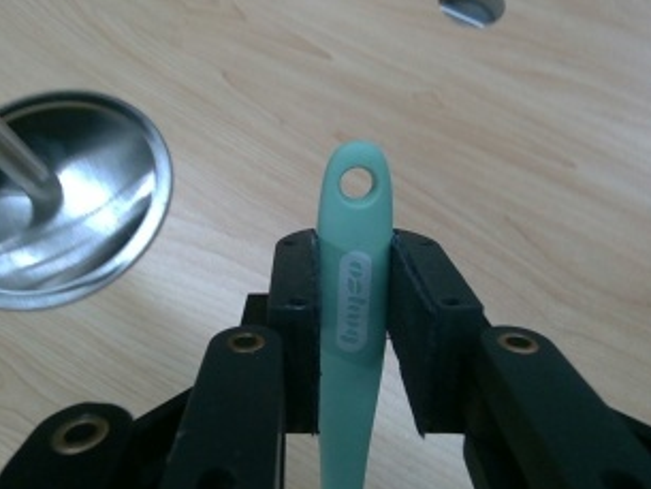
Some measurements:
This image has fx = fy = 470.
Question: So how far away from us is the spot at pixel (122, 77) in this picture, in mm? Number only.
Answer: 310

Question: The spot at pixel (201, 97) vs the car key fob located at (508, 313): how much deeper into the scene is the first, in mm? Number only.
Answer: Not visible.

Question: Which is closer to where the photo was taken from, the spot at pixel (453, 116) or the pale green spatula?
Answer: pale green spatula

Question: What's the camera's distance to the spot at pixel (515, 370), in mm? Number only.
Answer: 64

